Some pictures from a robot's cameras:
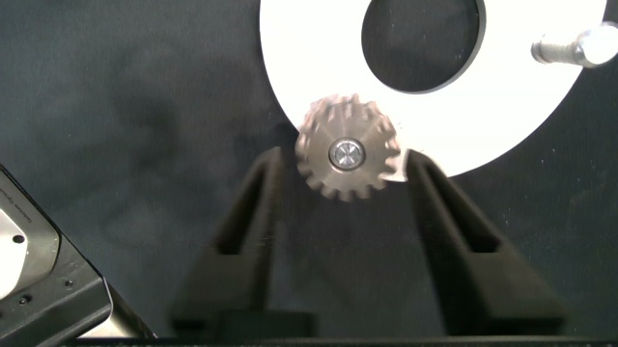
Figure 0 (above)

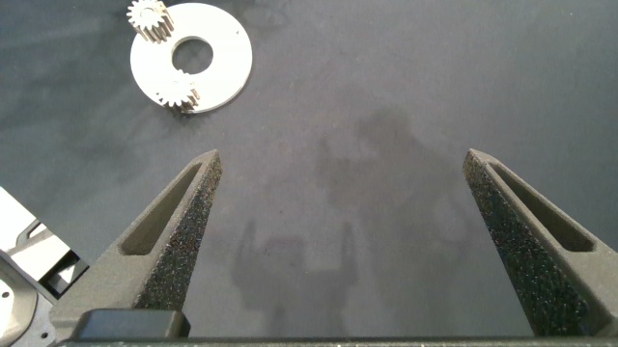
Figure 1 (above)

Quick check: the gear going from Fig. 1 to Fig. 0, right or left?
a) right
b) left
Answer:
a) right
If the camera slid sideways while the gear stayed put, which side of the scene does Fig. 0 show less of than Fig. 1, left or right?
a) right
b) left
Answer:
a) right
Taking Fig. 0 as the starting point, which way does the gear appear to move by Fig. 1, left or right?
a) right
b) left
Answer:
b) left
